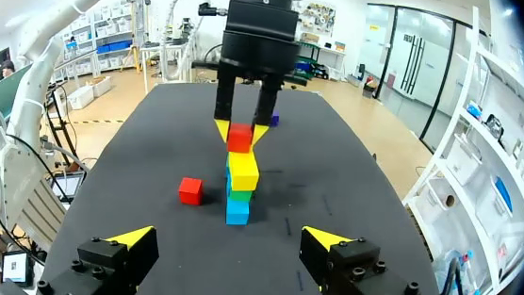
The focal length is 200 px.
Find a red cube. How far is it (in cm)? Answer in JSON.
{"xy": [190, 188], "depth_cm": 29.6}
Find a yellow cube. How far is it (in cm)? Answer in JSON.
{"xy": [241, 162], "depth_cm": 25.9}
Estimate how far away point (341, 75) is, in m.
4.252
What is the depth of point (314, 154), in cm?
43.8
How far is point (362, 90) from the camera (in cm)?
387.0
